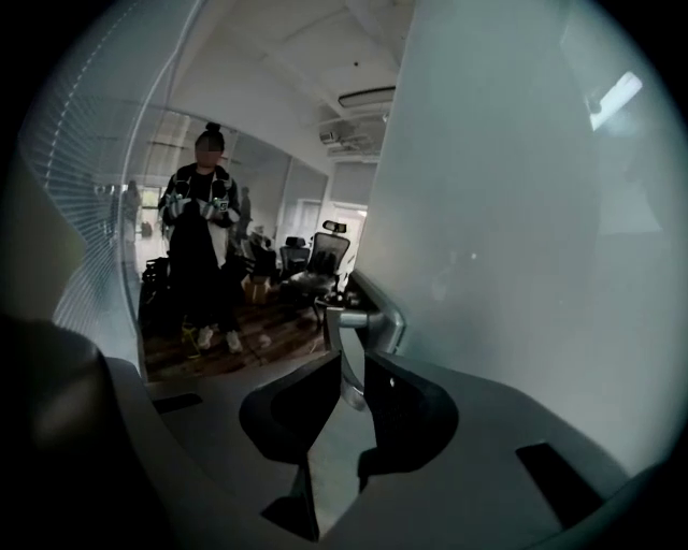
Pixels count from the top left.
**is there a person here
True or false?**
True

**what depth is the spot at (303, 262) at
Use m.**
2.37

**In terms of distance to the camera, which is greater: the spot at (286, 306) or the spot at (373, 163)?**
spot at (373, 163)

